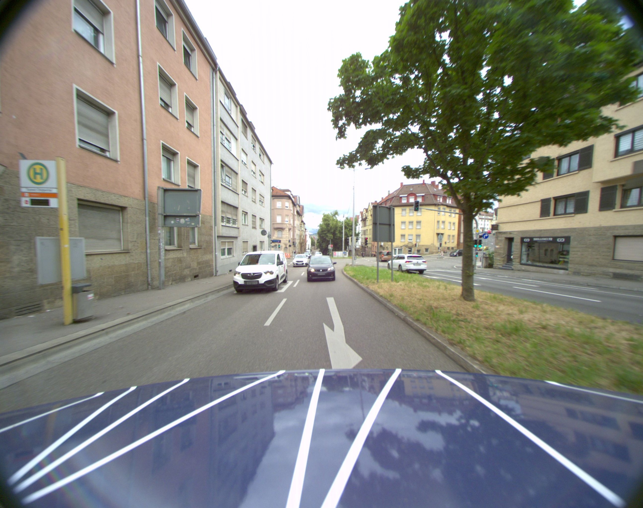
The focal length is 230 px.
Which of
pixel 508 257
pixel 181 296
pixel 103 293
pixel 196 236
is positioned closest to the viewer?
pixel 103 293

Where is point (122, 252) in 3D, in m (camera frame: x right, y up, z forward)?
(-6.89, 0.14, 7.79)

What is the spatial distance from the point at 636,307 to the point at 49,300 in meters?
16.4

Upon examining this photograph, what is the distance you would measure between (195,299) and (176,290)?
2436 mm

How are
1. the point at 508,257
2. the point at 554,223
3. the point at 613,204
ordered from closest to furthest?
the point at 613,204
the point at 554,223
the point at 508,257

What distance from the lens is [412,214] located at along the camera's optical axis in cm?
5536

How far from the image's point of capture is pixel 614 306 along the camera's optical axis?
693 cm

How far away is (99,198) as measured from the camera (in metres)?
6.78

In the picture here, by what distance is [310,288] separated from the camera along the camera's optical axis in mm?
11012

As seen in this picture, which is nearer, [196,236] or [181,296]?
[181,296]

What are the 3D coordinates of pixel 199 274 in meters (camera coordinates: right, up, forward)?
(-6.88, -1.02, 12.58)

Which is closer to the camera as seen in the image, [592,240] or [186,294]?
[186,294]

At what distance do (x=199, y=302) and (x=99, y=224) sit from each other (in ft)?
12.5

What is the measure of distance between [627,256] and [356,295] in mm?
17526

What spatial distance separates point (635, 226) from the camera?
1302 cm

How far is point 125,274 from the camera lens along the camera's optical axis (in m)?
7.77

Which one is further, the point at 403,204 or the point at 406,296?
the point at 403,204

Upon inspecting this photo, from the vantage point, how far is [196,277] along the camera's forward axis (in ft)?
41.0

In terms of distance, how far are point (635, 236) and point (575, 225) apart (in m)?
3.32

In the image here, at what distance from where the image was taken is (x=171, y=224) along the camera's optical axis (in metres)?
8.97

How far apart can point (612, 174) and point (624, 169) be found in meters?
0.53

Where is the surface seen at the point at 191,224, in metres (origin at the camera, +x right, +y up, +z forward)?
(-5.13, 1.24, 8.86)

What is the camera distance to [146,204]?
343 inches
